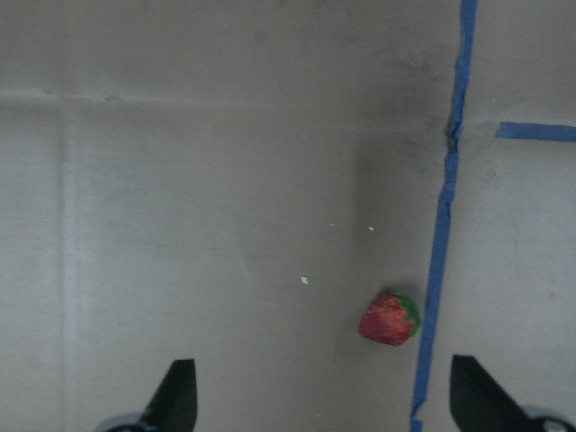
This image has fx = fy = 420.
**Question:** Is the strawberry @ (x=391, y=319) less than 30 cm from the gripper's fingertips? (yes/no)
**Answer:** yes

